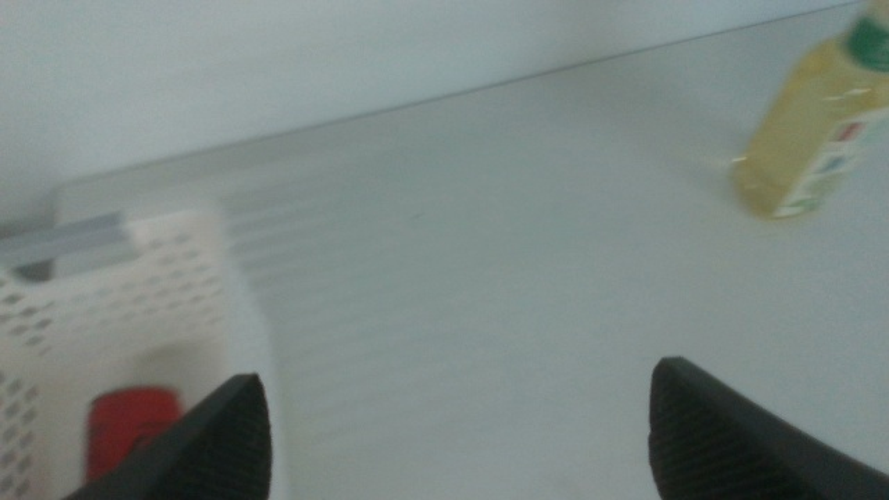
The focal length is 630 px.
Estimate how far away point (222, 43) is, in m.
0.48
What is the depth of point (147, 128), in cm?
52.8
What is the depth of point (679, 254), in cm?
47.5
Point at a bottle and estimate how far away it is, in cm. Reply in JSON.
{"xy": [825, 120], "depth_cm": 39.4}
